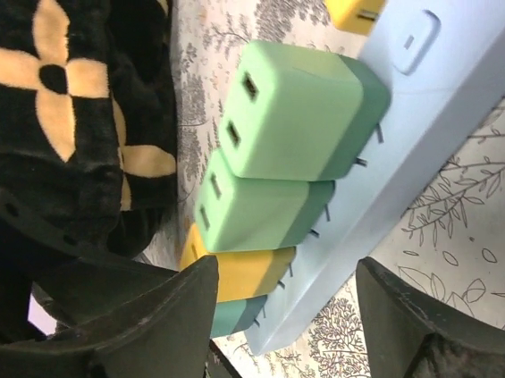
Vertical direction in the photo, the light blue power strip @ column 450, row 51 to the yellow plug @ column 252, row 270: down.
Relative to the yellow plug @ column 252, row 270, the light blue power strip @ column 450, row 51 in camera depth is closer.
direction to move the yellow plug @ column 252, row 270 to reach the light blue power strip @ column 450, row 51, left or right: right
